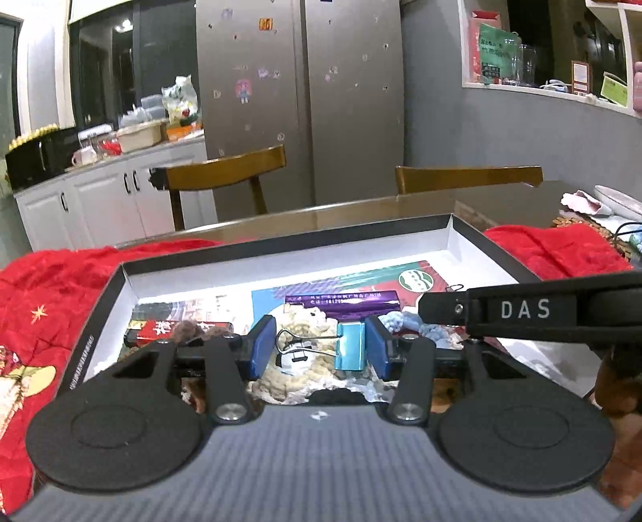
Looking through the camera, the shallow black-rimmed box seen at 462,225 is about 273 mm away.
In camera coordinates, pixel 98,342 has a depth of 166 mm.
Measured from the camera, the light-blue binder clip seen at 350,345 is 150 mm away.
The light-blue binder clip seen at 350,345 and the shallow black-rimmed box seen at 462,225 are 189 mm apart.
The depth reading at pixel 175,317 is 216 mm.
